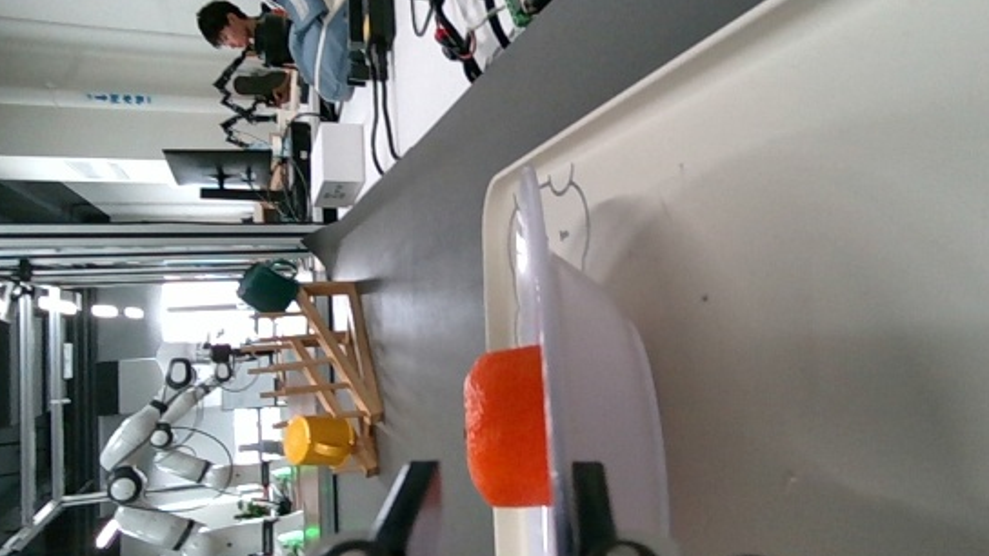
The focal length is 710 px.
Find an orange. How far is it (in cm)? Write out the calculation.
Position in the image: (502, 384)
Endpoints: (500, 351), (510, 505)
Size in pixels = sqrt((510 - 500)^2 + (505 - 351)^2) = 154 px
True size: about 5.5 cm
Depth = focal length * true size / size in pixels = 710 * 5.5 / 154 = 25.4 cm
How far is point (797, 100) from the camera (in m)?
0.202
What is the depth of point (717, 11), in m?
0.240
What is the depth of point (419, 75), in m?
0.724
